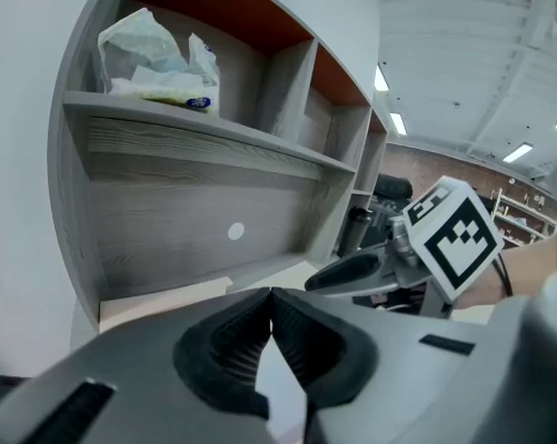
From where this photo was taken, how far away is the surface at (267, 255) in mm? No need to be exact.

Approximately 555 millimetres.

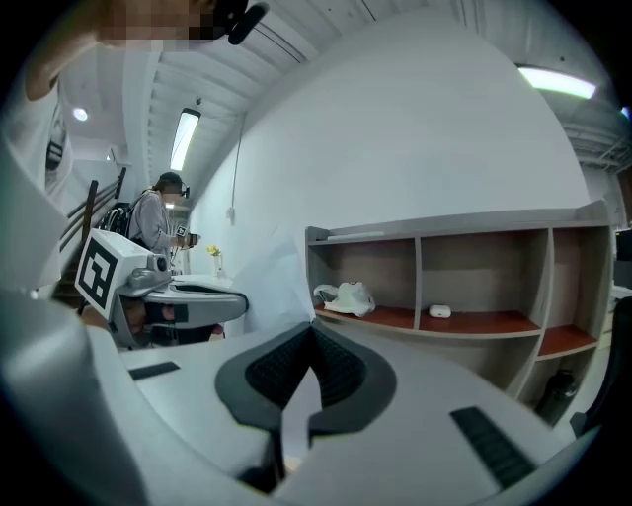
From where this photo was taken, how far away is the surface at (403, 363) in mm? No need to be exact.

Approximately 380 millimetres.

